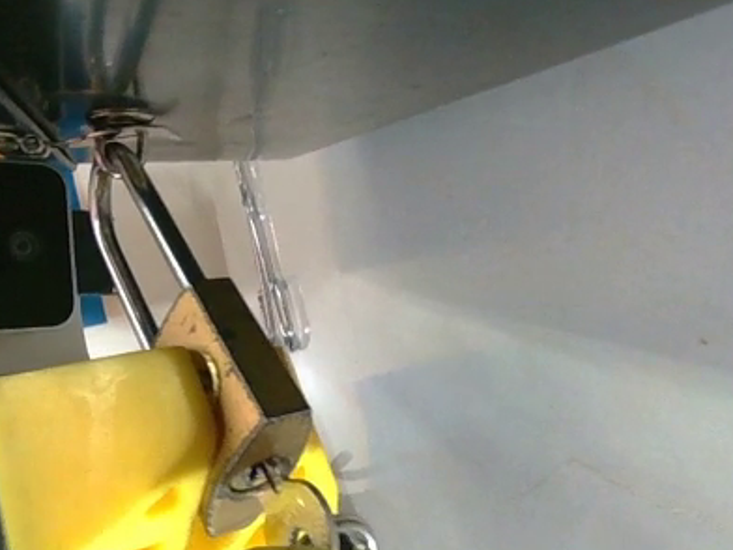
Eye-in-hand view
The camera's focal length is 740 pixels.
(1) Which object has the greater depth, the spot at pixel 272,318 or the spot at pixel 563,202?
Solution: The spot at pixel 272,318
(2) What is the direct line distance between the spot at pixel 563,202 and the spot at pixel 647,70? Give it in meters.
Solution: 0.035 metres
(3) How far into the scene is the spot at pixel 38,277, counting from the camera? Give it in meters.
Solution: 0.174 metres
